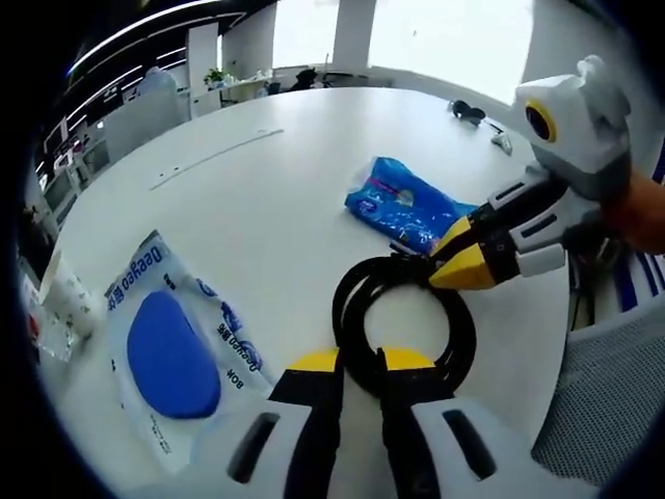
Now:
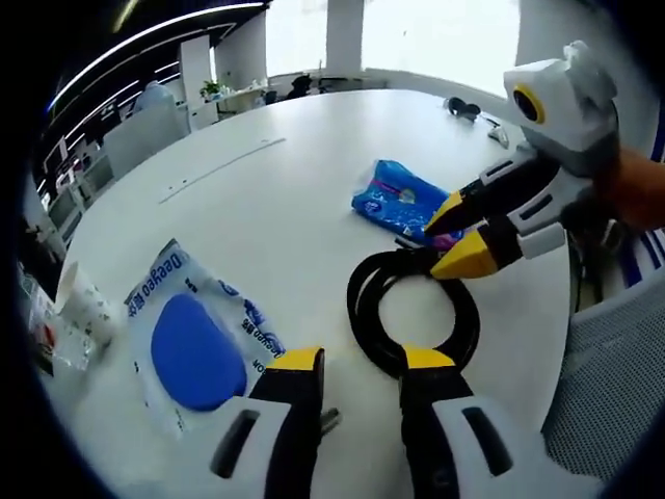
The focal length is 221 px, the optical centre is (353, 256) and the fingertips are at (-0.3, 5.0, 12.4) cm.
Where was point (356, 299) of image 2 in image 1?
[343, 309]
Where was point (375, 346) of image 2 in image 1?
[359, 363]
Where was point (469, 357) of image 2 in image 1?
[465, 372]
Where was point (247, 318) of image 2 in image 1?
[224, 323]
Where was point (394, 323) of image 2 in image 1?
[380, 336]
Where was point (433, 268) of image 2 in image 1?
[430, 278]
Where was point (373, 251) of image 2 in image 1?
[365, 255]
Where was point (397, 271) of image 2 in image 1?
[388, 279]
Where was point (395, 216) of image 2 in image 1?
[391, 219]
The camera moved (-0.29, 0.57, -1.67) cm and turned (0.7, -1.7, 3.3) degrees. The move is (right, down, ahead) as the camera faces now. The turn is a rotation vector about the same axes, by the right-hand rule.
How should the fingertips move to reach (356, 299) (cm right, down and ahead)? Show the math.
In image 1: (343, 309)
Lens distortion: small
Corrected for the turn = (343, 309) rotated by (-0.7, 1.7, -3.3) degrees = (353, 312)
Shift in y = 312 - 299 = 13 px
Pixels from centre = 312 - 256 = 56 px
Depth = (focal length * move down - pixels from centre * move ahead) / shift = (221 * 0.57 - 56 * (-1.67)) / 13 = (125.97 - (-93.52)) / 13 = 219.49 / 13 = 16.9 cm
Right of the camera = (x - centre x) * depth / focal length = (356 - 353) * 16.9 / 221 = 0.2 cm
Down from the camera = (y - centre y) * depth / focal length = (299 - 256) * 16.9 / 221 = 3.3 cm
From the fingertips = (right, down, depth) - fingertips = (0.2, 3.3, 16.9) - (-0.3, 5.0, 12.4) = (0.5, -1.7, 4.5) cm
Would the fingertips close on that exact spot? no
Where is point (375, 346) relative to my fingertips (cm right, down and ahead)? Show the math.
In image 1: (359, 363)
Lens distortion: too large to triangulate
Depth ≈ 13.9 cm
Right of the camera ≈ 1.5 cm
Down from the camera ≈ 6.1 cm
From the fingertips = (right, down, depth) - fingertips = (1.5, 6.1, 13.9) - (-0.3, 5.0, 12.4) = (1.8, 1.1, 1.5) cm
Would the fingertips close on that exact spot? maybe
